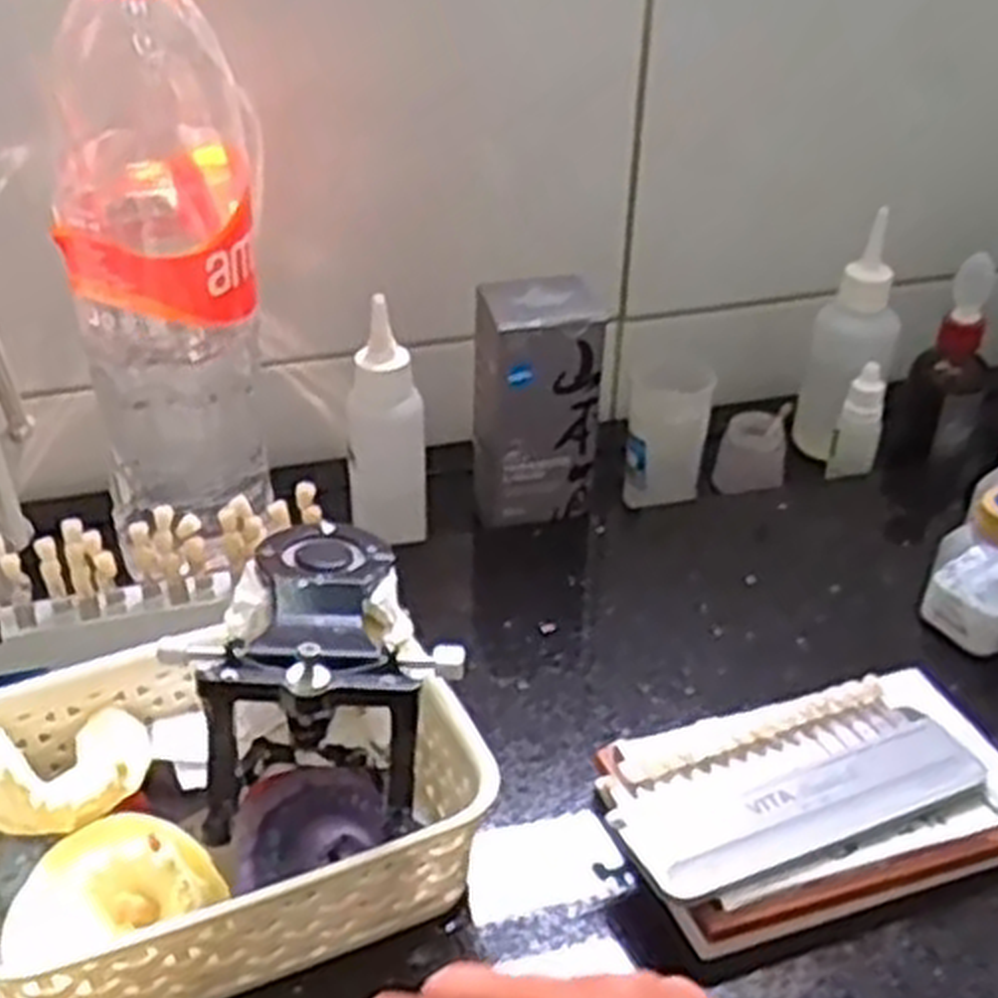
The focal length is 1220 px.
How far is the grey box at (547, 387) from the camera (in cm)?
64.8
